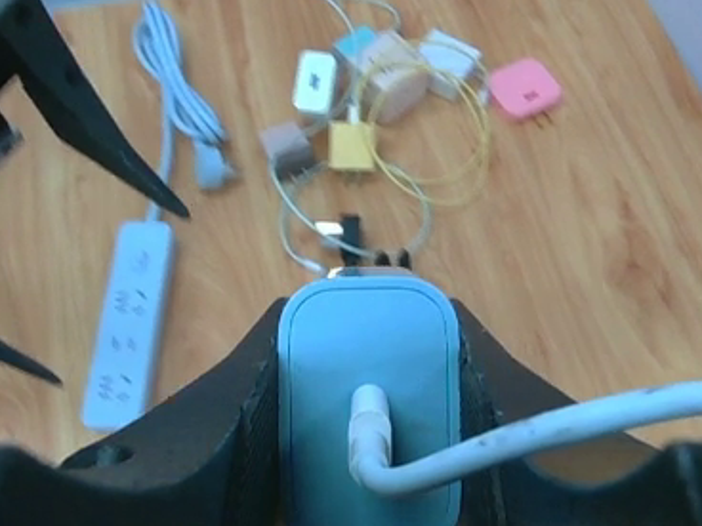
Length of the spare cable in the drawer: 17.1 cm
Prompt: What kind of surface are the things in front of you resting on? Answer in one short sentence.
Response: They are resting on a light brown surface with a wood grain.

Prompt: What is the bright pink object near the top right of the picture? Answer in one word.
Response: Charger

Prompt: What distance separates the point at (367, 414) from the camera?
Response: 4.1 inches

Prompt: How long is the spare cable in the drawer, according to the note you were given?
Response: 17.1 cm

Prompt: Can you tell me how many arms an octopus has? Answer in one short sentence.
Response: An octopus has eight arms.

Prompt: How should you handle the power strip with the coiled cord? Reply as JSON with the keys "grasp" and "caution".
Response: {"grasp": "hold it by the sides of its body", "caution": "do not pull on the cord or poke anything into the sockets"}

